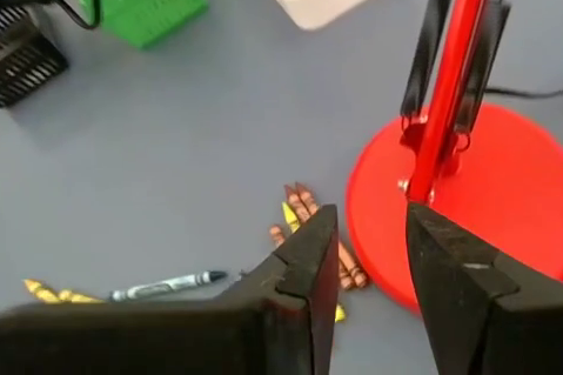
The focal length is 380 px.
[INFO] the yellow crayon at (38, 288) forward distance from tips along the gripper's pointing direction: 0.15 m
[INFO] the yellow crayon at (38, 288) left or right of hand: left
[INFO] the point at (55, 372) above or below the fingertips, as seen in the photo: below
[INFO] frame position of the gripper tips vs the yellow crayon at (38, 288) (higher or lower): higher
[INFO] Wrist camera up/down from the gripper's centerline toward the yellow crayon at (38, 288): down
